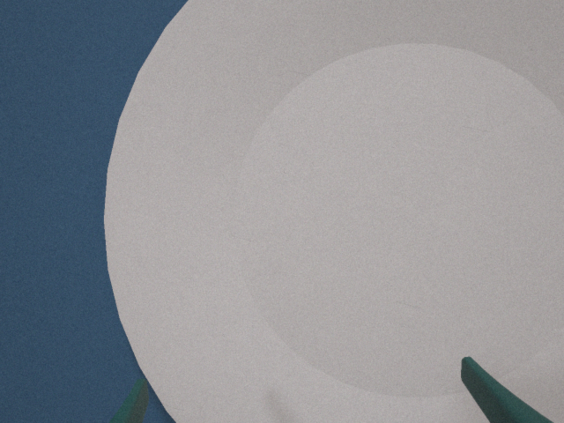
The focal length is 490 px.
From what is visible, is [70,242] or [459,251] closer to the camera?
[459,251]

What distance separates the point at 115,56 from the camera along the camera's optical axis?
22.6 centimetres

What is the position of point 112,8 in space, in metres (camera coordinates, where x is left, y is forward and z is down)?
(0.078, 0.226, -0.093)

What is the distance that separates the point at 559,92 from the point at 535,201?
0.040 metres

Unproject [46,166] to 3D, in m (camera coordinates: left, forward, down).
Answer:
(0.113, 0.236, -0.021)

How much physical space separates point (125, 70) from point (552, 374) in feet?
0.705

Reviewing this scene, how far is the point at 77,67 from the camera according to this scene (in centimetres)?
23.1

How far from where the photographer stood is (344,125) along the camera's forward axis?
198mm

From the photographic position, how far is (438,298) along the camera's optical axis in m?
0.191

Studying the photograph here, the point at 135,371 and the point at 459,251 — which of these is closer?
the point at 459,251

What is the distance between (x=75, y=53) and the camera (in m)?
0.231

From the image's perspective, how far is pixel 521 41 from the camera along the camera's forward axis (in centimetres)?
18.0

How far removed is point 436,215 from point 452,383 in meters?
0.065

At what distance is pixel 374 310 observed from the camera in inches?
7.75

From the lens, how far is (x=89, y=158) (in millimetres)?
230

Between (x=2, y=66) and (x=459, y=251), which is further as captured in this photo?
(x=2, y=66)

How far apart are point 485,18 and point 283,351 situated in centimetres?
15.1

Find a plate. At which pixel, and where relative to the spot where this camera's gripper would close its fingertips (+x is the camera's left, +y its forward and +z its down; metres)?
(344, 209), offset (-0.018, 0.066, -0.046)
